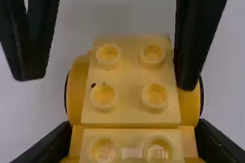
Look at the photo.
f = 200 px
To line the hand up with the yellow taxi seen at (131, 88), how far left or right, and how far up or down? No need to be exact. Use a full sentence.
To point right at the yellow taxi seen at (131, 88), I need to shift 0 cm left and 3 cm up.
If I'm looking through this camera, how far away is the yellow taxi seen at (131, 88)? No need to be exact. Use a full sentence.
From the viewpoint of this photo, the yellow taxi seen at (131, 88) is 7 cm away.
